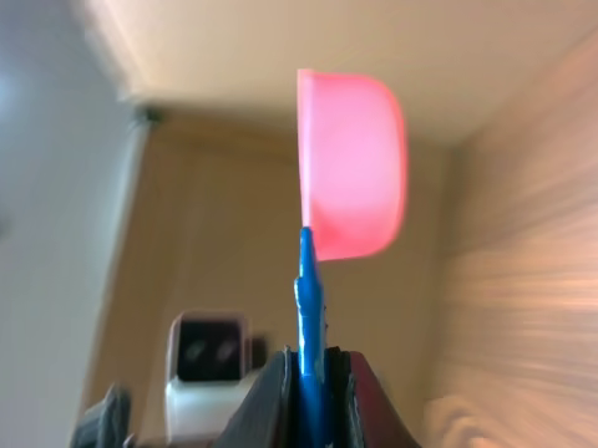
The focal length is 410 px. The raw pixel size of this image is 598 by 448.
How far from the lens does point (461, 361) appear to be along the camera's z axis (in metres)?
0.747

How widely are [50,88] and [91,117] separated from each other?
0.269 m

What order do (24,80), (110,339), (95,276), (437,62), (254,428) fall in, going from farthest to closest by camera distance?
(24,80) > (95,276) > (110,339) > (437,62) > (254,428)

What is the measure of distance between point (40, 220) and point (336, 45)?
1988 millimetres

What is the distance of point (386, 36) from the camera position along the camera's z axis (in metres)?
0.627

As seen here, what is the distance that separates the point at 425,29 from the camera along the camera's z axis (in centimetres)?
59.3

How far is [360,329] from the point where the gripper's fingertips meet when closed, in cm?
83.3

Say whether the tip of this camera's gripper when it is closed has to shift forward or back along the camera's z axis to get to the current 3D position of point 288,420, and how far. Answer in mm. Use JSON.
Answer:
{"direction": "back", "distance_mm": 21}

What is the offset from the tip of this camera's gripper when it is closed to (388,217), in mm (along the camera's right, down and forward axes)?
(25, -37, 38)

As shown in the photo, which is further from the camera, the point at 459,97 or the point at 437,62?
the point at 459,97

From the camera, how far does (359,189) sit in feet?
0.432

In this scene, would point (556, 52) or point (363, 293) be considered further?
point (363, 293)

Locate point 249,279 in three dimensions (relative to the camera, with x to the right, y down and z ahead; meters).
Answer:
(-0.109, 0.124, 0.913)

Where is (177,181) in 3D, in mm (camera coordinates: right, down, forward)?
(-278, -99, 944)

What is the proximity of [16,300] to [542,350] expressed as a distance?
2.264 m

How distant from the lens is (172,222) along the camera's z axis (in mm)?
929

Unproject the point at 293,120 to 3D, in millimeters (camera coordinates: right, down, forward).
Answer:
(-12, -247, 961)

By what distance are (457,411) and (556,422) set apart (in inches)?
10.32

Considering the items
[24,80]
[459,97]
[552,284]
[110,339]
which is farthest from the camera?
[24,80]

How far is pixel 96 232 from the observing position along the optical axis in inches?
82.50

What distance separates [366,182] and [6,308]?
239.4 centimetres

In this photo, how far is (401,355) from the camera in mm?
886

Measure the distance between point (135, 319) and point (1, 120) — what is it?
1883 millimetres

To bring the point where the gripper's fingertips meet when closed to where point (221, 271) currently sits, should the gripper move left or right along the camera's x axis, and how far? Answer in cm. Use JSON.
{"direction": "left", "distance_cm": 17.8}

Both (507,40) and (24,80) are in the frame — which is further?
(24,80)

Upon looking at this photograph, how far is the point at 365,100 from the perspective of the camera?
0.140m

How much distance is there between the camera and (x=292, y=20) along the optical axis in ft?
2.052
